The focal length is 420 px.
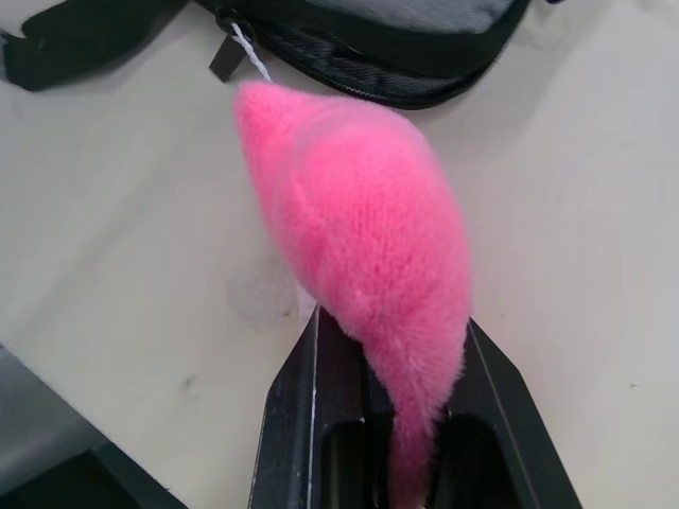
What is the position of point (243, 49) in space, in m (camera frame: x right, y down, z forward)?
(-0.037, -0.079, 0.160)

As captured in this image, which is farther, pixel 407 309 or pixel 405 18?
pixel 405 18

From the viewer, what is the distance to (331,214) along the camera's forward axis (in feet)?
0.20

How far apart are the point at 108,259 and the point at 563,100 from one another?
0.18m

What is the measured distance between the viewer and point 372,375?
2.37 inches

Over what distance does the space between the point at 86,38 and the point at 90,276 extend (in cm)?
10.0

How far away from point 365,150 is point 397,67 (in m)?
0.10

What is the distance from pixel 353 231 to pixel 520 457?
0.04m

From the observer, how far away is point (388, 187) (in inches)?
2.48

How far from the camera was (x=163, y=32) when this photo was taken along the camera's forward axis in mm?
164

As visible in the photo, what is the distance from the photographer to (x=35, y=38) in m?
0.17

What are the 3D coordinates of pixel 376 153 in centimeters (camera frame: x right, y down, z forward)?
(0.6, -1.6, 6.7)

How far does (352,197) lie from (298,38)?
12.0cm

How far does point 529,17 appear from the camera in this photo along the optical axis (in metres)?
0.16

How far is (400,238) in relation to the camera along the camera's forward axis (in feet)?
0.20

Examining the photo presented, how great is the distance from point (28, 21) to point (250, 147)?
0.15m

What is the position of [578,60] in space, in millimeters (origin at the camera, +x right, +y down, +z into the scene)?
(95, -76, 162)

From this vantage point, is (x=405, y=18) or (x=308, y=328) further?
(x=405, y=18)

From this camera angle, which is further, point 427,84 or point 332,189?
point 427,84

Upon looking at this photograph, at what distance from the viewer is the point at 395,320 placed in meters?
0.06

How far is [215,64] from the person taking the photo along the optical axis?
0.526 feet
